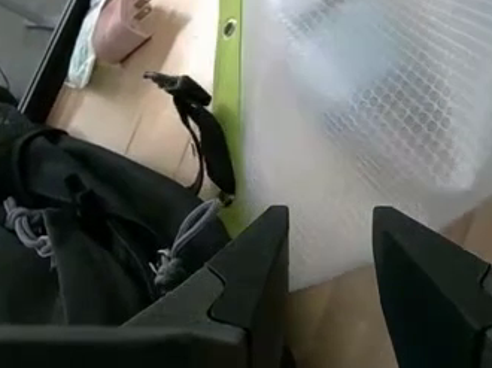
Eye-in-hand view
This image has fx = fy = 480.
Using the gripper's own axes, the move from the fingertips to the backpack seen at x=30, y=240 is 0.15 metres left, 0.09 metres down and 0.13 metres forward.
